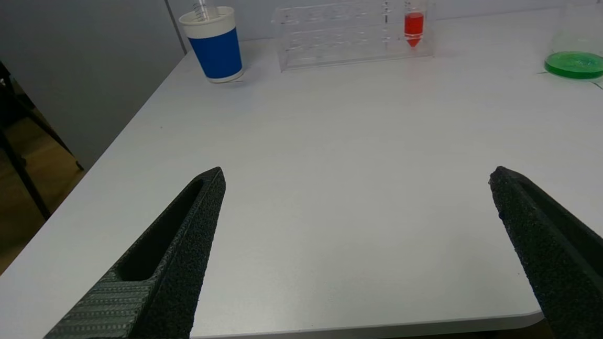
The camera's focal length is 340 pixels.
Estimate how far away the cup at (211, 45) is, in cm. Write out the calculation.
Real size ≈ 6.6 cm
Opposite edges: (193, 49), (238, 41)
Size in the image = √((238 − 193)² + (49 − 41)²) = 46 px
Distance = focal length × real size / size in the image = 340 × 6.6 / 46 = 48.8 cm
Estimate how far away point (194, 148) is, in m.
0.400
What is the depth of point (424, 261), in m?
0.253
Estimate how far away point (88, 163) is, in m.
0.971
